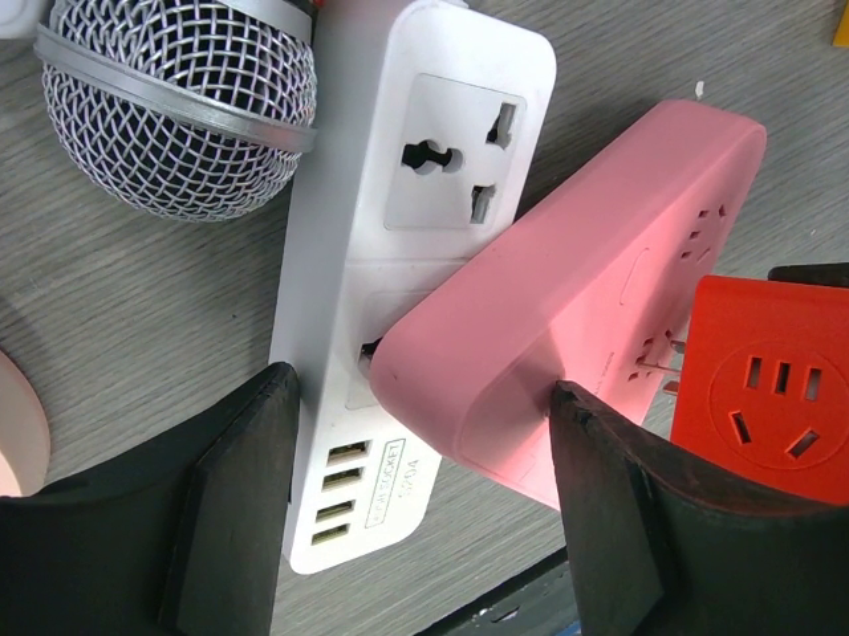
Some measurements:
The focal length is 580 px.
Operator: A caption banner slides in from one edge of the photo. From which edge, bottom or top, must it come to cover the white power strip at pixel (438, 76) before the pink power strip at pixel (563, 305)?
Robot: Top
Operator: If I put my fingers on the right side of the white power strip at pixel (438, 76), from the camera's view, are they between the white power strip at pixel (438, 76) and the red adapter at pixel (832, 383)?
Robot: Yes
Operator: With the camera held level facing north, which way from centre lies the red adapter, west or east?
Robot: East
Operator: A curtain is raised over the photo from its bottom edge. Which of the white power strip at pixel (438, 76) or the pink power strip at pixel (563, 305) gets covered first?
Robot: The pink power strip
